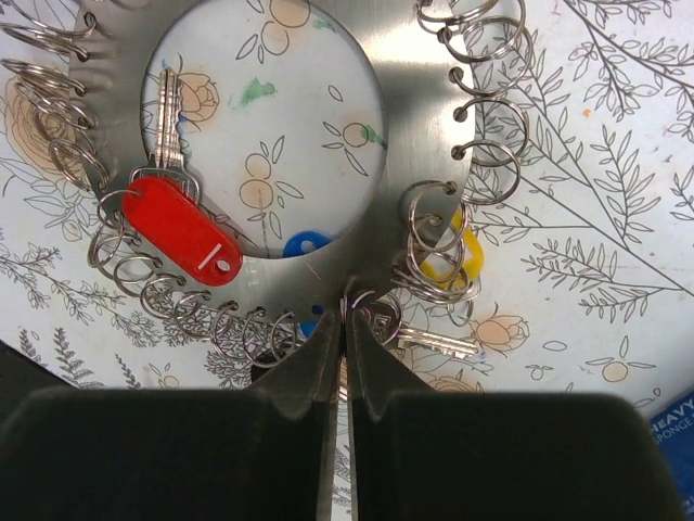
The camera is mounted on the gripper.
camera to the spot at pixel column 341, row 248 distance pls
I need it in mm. About 155 millimetres.
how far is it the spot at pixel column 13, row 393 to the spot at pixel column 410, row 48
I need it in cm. Roughly 24.9 centimetres.
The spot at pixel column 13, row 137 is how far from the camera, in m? Looks like 0.160 metres.
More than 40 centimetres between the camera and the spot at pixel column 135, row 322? no
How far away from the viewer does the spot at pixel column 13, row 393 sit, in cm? That's 21.7 centimetres.
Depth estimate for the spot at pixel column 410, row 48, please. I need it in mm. Estimated at 128 millimetres.
